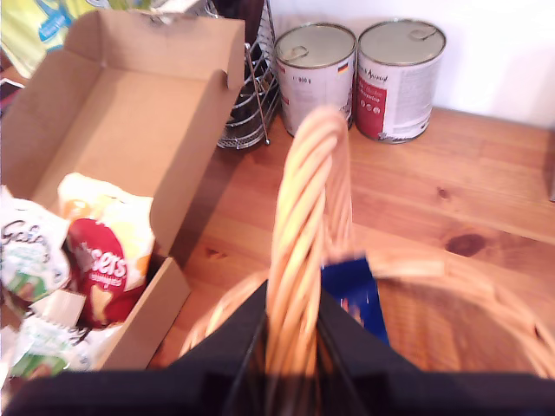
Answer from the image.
1. How far does the camera sit from the surface at (495,78)?
I'd say 0.492 metres.
2. Which one is deeper in the image, the surface at (50,42) or the surface at (523,396)?
The surface at (50,42).
3. For this image, determine the depth of the surface at (147,171).
Around 0.408 metres.
4. i need the depth for the surface at (272,193)
Estimated at 0.490 metres.
5. Estimate the camera's range to the surface at (7,359).
That's 0.334 metres.
6. Is the surface at (352,91) at less than 1 metre from the camera? (yes/no)
yes
7. Estimate the true distance between the surface at (352,91) and the surface at (147,171).
I'd say 0.277 metres.
